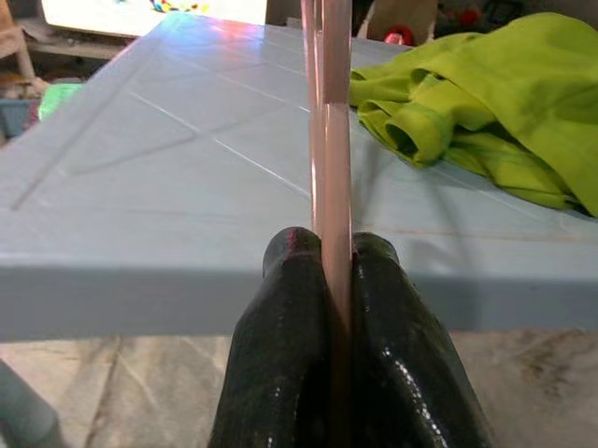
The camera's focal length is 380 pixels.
1. Between the surface at x=466, y=301 and the surface at x=247, y=82, how much farther out is the latter?
(a) 9.8 centimeters (b) 37.5 centimeters (c) 73.5 centimeters (d) 19.2 centimeters
(d)
2. Please report the distance between the lens and the surface at x=334, y=208.
(a) 4.8 centimeters (b) 2.8 centimeters (c) 8.1 centimeters (d) 13.9 centimeters
(c)
3. Find the depth of the surface at x=113, y=219.
(a) 16.5 centimeters (b) 8.0 centimeters
(a)
4. How do the surface at x=310, y=327 and the surface at x=526, y=70 compare, which is closer to the camera?
(a) the surface at x=310, y=327 (b) the surface at x=526, y=70
(a)
5. The surface at x=528, y=272 closer than 9 centimeters to the lens?
(a) No (b) Yes
(a)
